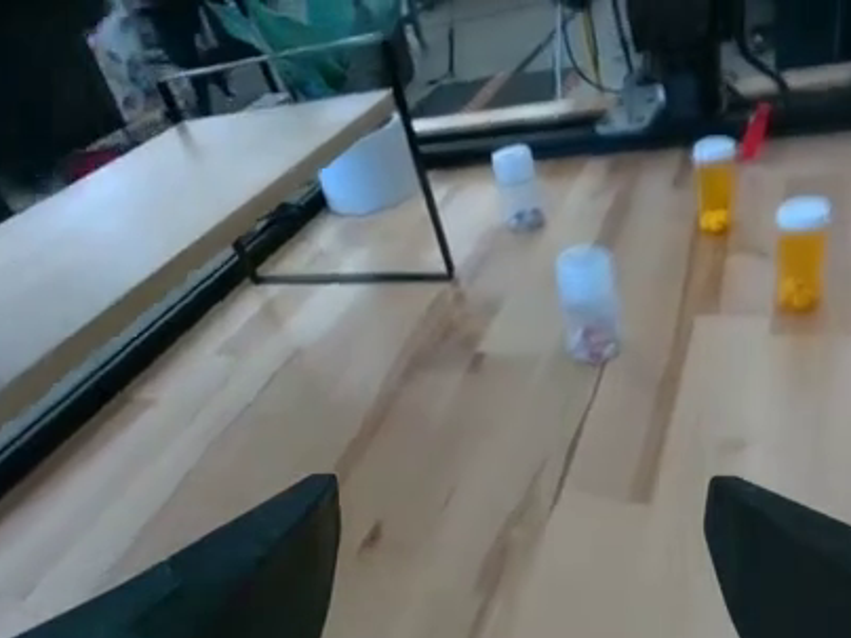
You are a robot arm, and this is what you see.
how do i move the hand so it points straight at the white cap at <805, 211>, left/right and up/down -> right: 17.4 centimetres and up: 1.9 centimetres
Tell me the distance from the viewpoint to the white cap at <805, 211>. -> around 36.6 centimetres
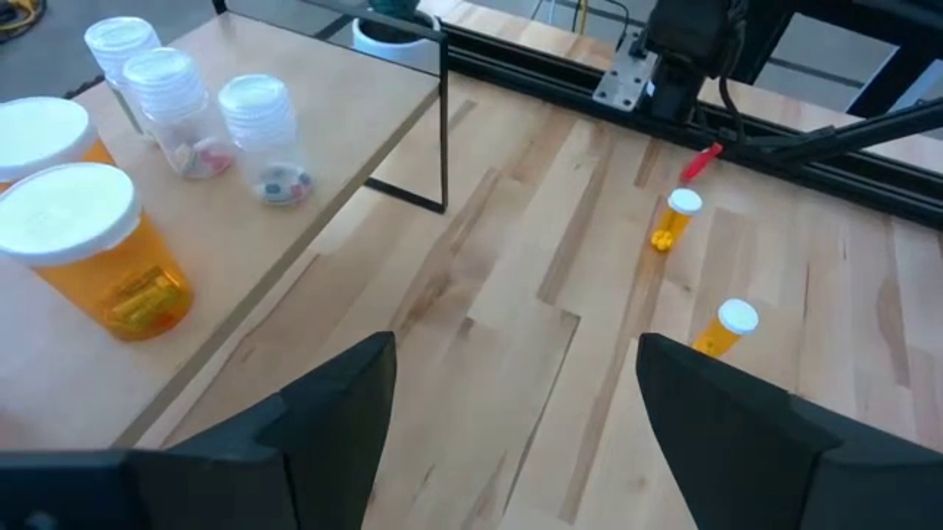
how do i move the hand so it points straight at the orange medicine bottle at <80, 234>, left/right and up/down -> left: 14.5 centimetres and up: 1.1 centimetres
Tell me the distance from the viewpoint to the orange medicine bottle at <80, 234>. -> around 16.1 centimetres
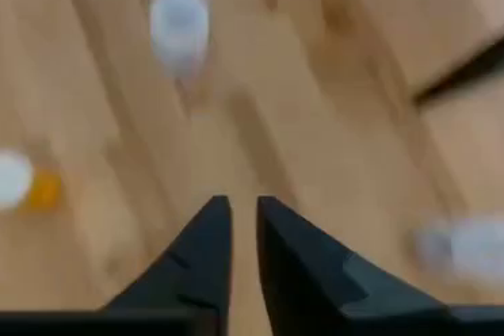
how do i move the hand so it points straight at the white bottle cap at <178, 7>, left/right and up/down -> left: 2.9 centimetres and up: 4.3 centimetres
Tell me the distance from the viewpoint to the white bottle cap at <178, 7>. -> around 23.3 centimetres
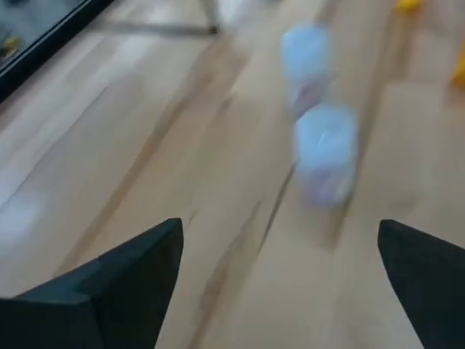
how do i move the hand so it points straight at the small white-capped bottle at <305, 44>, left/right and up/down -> right: 2.5 centimetres and up: 6.8 centimetres
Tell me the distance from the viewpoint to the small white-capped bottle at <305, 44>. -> around 21.3 centimetres
